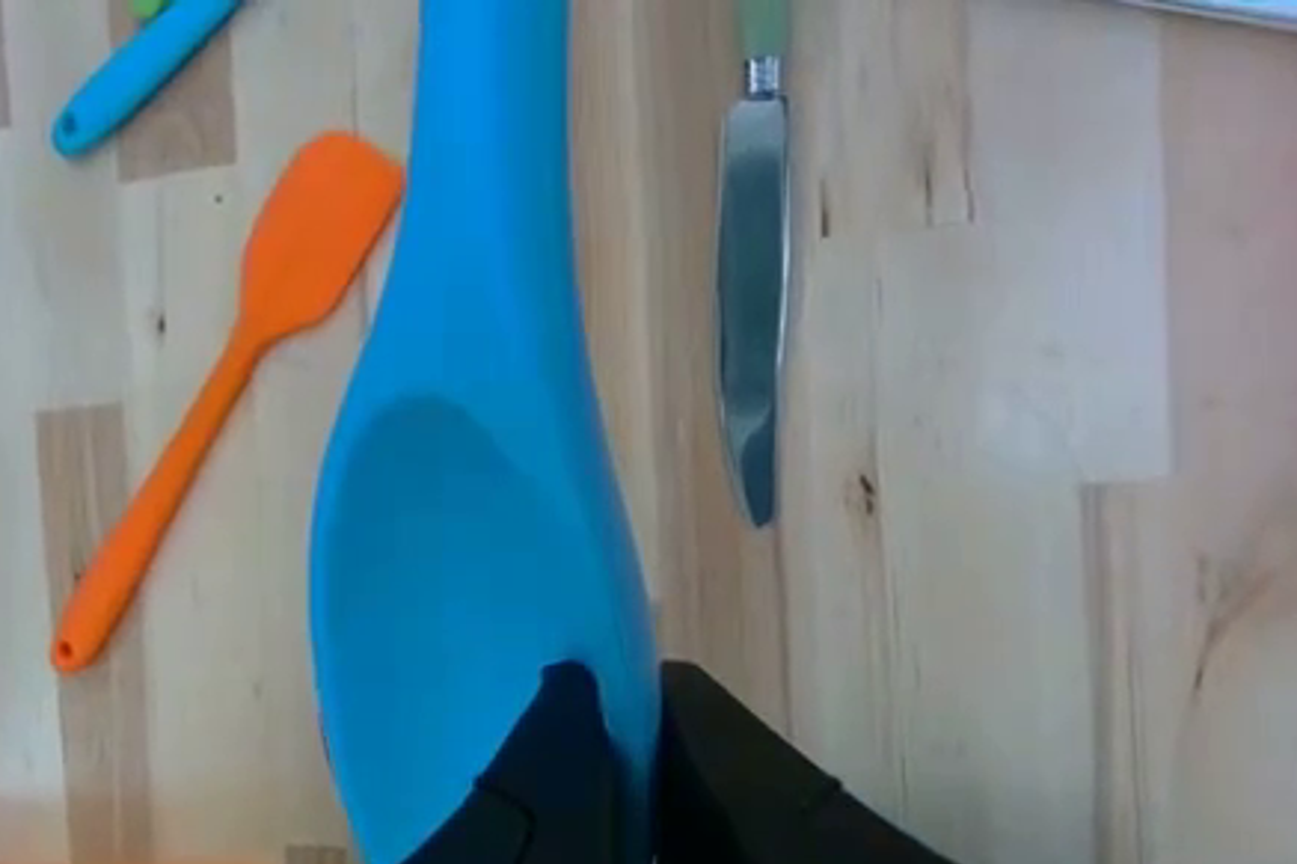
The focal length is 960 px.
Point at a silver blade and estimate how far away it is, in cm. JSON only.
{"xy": [752, 241], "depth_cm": 26.5}
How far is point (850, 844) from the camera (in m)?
0.065
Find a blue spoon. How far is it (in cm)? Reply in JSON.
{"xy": [473, 550], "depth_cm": 11.5}
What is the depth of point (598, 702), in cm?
9.2
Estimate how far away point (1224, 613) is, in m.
0.239
